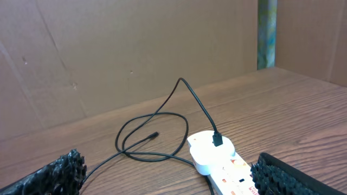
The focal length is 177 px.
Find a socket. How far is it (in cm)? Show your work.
Position in the image: (230, 170)
Edge pixels: (207, 177), (238, 154)
Span in the image = sqrt((238 - 207)**2 + (177 - 154)**2) = 39 px
Actual span ~ 6.3 cm
Distance from the camera = focal length * actual span / span in the image = 177 * 6.3 / 39 = 28.6 cm
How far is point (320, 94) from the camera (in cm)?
44.5
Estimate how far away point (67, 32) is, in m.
0.512
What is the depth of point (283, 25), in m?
0.595
